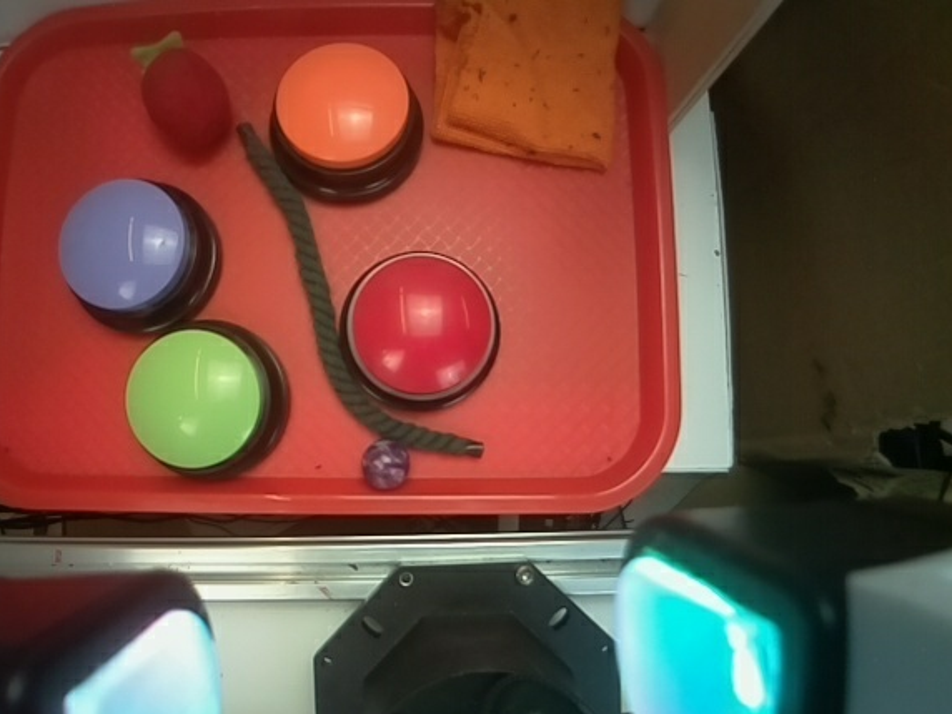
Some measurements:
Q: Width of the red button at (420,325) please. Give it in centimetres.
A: Approximately 8.0 cm.
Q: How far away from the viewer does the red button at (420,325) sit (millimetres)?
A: Approximately 277 mm.
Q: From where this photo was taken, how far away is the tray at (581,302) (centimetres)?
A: Looks like 31.0 cm.
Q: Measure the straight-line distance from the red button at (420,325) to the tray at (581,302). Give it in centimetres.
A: They're about 9.9 cm apart.
